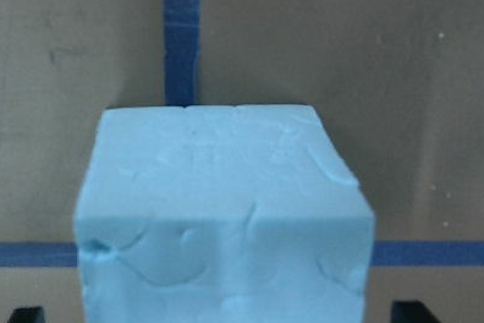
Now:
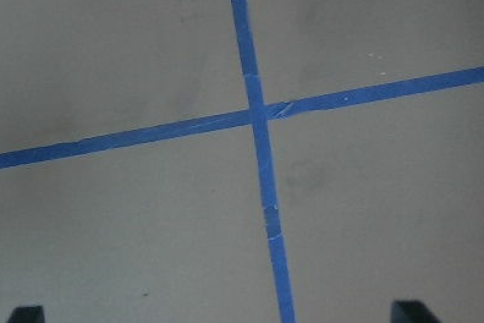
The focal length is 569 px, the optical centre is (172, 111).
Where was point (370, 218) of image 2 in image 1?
out of view
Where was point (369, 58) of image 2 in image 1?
[428, 191]
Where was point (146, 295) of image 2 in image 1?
out of view
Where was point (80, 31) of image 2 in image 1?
out of view
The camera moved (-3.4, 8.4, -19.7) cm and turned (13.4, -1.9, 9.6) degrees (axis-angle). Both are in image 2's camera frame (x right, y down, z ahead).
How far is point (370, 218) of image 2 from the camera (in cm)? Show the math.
Same point in image 1: out of view, so can't triangulate
Estimated depth ≈ 37.9 cm
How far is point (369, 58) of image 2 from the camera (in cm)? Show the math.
Same point in image 1: (428, 191)
Lens distortion: small
With the camera's turn undone = (428, 191) rotated by (-13.4, 1.9, -9.6) degrees = (488, 286)
Disparity in y = 286 - 58 = 228 px
Pixels from centre = 286 - 111 = 175 px
Depth = (focal length * move down - pixels from centre * move ahead) / disparity = (569 * 8.4 - 175 * (-19.7)) / 228 = (4779.6 - (-3447.5)) / 228 = 8227.1 / 228 = 36.1 cm
